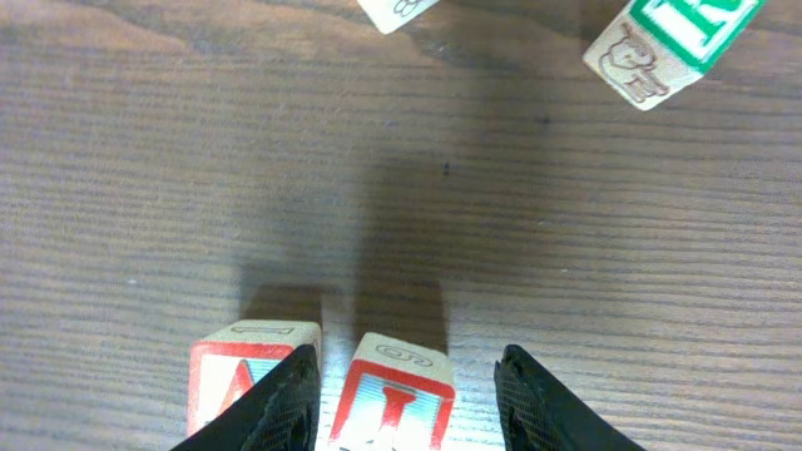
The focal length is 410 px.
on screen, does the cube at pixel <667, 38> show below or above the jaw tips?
above
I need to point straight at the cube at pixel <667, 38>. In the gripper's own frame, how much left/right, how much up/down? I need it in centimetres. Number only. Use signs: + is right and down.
(7, -7)
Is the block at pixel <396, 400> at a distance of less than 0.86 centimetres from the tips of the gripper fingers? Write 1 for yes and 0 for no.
0
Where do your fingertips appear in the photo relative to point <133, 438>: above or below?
above
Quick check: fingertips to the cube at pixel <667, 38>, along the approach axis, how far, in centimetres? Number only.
5
